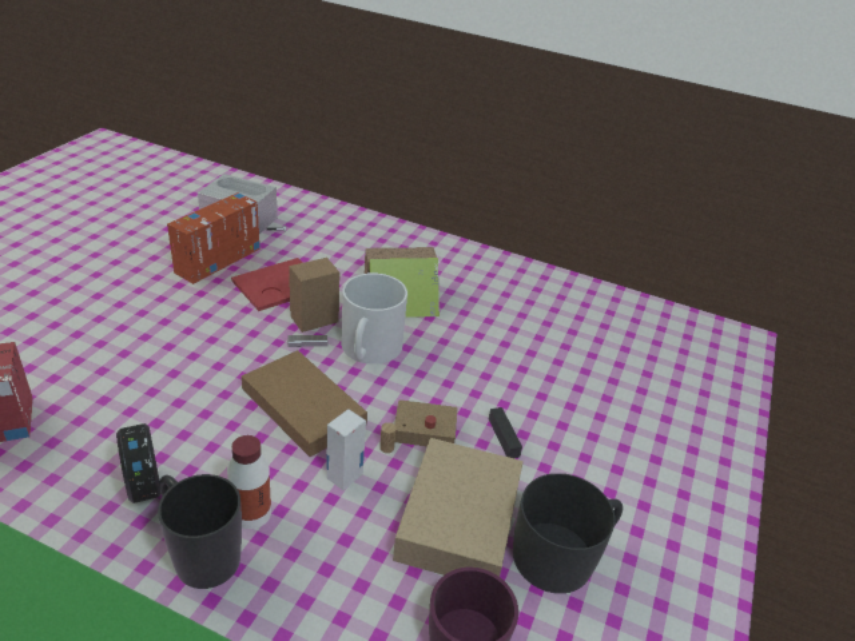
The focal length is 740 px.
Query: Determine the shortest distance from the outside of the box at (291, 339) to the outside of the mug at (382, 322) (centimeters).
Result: 2.1 cm
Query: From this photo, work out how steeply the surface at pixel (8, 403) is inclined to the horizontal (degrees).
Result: 90°
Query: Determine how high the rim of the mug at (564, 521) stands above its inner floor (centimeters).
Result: 8.1 cm
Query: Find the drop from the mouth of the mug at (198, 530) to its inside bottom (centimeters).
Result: 9.0 cm
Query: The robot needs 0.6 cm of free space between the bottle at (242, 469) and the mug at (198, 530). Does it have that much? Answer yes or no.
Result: yes
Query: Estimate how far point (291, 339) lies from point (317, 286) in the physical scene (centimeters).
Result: 8.7 cm
